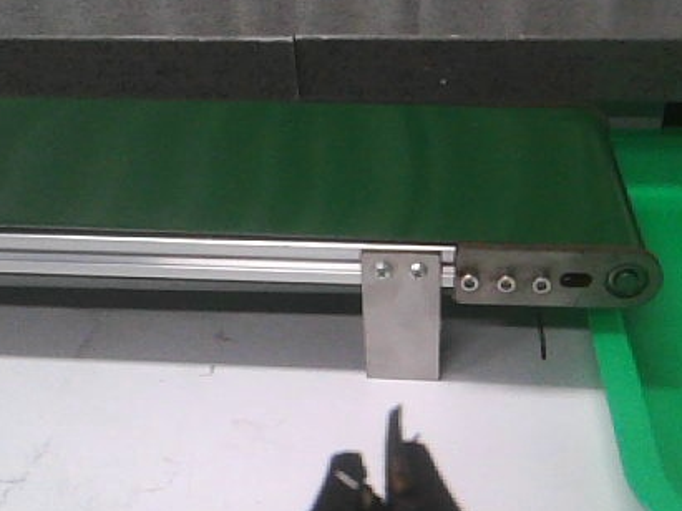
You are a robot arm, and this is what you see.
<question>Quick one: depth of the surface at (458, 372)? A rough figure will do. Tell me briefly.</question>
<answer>It's 37cm away.</answer>
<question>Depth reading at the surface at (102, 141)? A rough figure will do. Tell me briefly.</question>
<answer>The camera is 43cm from the surface at (102, 141).</answer>
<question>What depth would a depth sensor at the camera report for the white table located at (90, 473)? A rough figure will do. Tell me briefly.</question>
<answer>About 33cm.</answer>
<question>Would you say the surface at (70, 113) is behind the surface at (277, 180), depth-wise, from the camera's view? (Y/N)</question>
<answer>Y.</answer>
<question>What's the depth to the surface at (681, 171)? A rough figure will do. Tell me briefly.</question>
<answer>Roughly 50cm from the viewpoint.</answer>
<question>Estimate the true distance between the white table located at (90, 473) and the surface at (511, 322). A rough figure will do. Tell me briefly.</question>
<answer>Straight line: 20cm.</answer>
